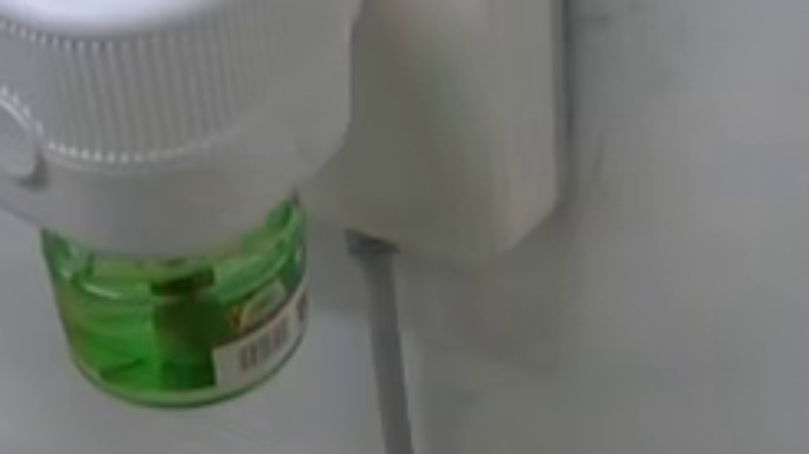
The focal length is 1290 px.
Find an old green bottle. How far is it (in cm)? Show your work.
Pixel: (175, 314)
Opposite edges: (65, 328), (303, 295)
Span in pixels = sqrt((303 - 65)**2 + (328 - 295)**2) = 240 px
True span ~ 3.9 cm
Depth = focal length * true span / span in pixels = 1290 * 3.9 / 240 = 21.0 cm
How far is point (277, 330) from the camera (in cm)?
21.0
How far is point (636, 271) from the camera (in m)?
0.25
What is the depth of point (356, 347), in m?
0.32
